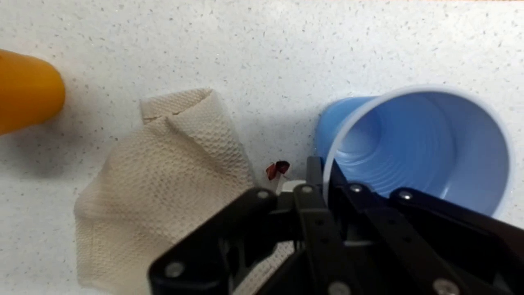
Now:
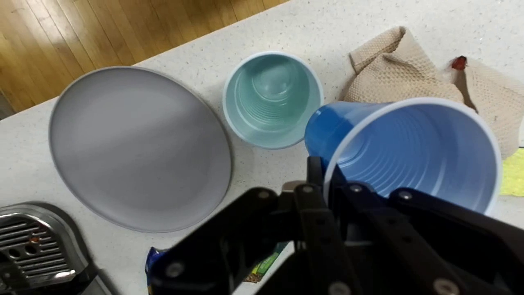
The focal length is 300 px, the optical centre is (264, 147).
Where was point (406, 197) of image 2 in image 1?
on the gripper
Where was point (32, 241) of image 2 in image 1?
out of view
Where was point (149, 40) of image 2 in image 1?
hidden
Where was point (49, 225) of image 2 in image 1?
out of view
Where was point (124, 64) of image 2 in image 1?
hidden
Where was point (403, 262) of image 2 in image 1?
on the gripper
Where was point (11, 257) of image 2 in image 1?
out of view
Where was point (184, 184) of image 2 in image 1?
out of view
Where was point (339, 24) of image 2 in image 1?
[137, 55]
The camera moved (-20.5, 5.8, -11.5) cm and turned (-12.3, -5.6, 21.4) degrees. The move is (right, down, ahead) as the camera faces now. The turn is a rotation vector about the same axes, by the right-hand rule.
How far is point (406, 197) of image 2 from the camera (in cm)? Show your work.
Same point in image 1: it moves with the camera, so can't triangulate
Estimated depth: about 11.8 cm
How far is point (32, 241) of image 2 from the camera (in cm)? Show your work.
Same point in image 1: out of view, so can't triangulate
Estimated depth: about 46.1 cm
